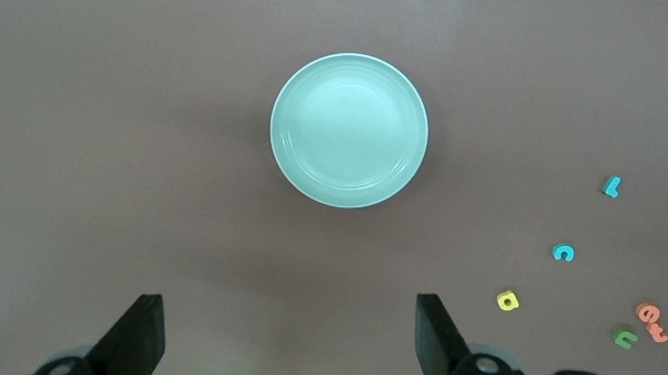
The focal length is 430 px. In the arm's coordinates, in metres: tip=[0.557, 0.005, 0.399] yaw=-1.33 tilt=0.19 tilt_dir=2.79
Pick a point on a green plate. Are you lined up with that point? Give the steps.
Green plate: pixel (348, 119)
Where the gripper would land: (342, 114)
Offset right in the picture ≈ 0.008 m
Offset up in the picture ≈ -0.006 m
Picture right, in the arm's axes = (cos(yaw), sin(yaw)) = (cos(-1.33), sin(-1.33)) = (0.238, -0.971)
Picture up, in the arm's axes = (-sin(yaw), cos(yaw)) = (0.971, 0.238)
Move = offset right * picture right + offset up * picture up = 0.008 * (0.238, -0.971) + (-0.006) * (0.971, 0.238) = (-0.004, -0.009) m
New position = tip + move = (0.557, 0.005) + (-0.004, -0.009) = (0.553, -0.004) m
Distance to move = sqrt((-0.004)^2 + (-0.009)^2) = 0.010 m
Lined up (within 0.02 m)? 0.010 < 0.02, so yes
